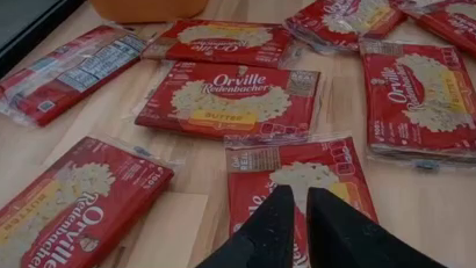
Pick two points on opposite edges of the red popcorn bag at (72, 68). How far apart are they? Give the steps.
Actual span ≈ 16.5 cm
Endpoints: (6, 114), (126, 31)
Span in pixels = √((126 - 6)² + (114 - 31)²) = 146 px
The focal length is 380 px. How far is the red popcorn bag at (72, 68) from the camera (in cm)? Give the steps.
Distance from the camera = focal length × actual span / span in pixels = 380 × 16.5 / 146 = 42.9 cm
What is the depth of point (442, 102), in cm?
34.9
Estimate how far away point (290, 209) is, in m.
0.089
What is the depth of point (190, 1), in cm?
49.4
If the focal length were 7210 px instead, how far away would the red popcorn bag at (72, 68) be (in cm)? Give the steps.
Distance from the camera = focal length × actual span / span in pixels = 7210 × 16.5 / 146 = 814.8 cm
